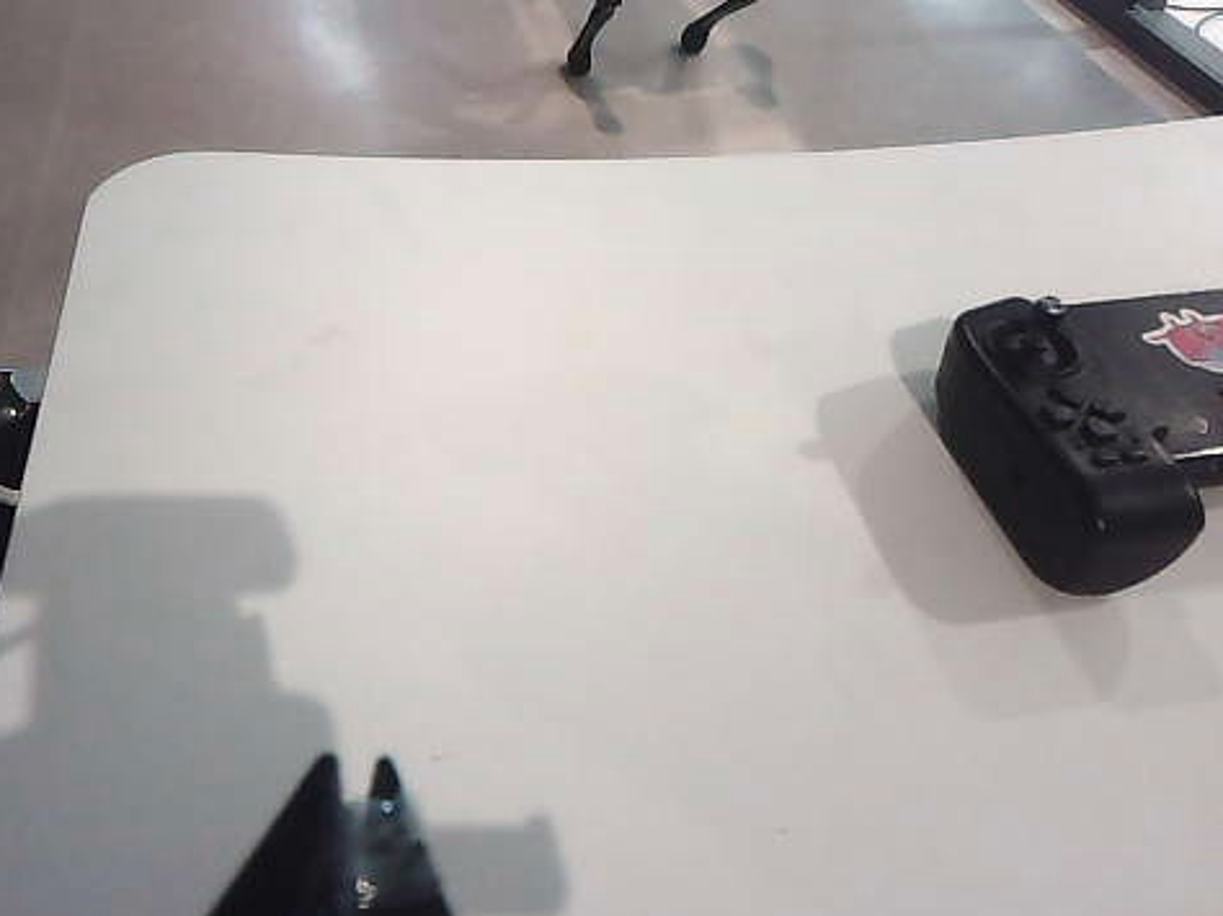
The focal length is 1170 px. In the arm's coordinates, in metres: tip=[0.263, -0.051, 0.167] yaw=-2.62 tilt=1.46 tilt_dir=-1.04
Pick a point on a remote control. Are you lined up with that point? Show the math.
Remote control: pixel (1100, 421)
Where the gripper would land, going straight down: below the image
Offset right in the image ≈ 0.200 m
Offset up in the image ≈ 0.229 m
Image right, in the arm's axes = (cos(yaw), sin(yaw)) = (cos(-2.62), sin(-2.62)) = (-0.867, -0.498)
Image up, in the arm's axes = (-sin(yaw), cos(yaw)) = (0.498, -0.867)
Move = offset right · image right + offset up · image up = 0.200 · (-0.867, -0.498) + 0.229 · (0.498, -0.867) = (-0.059, -0.298) m
Goal = tip + move = (0.263, -0.051) + (-0.059, -0.298) = (0.204, -0.349) m
Length of the move = √((-0.059)² + (-0.298)²) = 0.304 m
Lined up (within 0.02 m)? 0.304 ≥ 0.02, so no
